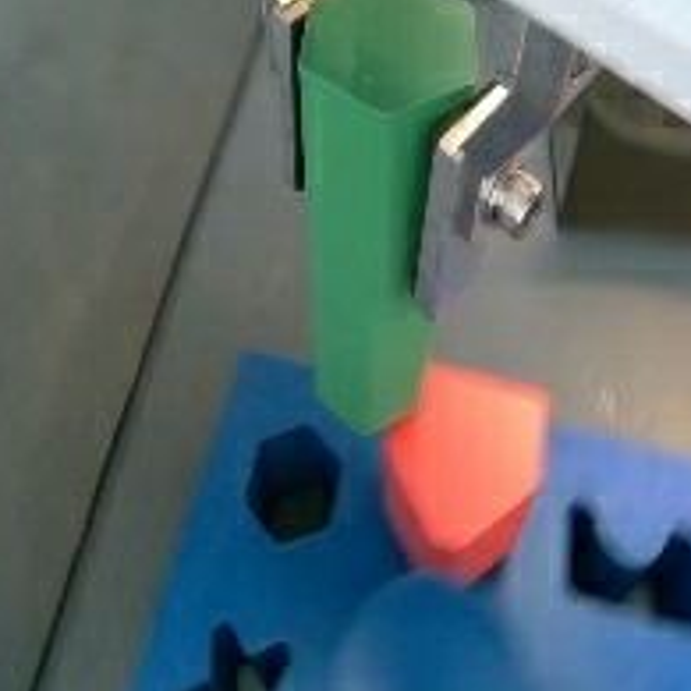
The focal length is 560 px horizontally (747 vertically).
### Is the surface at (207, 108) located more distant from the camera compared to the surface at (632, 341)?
yep

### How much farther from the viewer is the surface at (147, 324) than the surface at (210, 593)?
114 millimetres

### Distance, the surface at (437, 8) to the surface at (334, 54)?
28 millimetres

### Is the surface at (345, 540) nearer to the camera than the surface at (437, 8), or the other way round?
the surface at (437, 8)

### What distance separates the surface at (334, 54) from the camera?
119 millimetres

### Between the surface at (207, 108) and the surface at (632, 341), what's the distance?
321 millimetres

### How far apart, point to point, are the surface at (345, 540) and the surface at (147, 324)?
178 millimetres

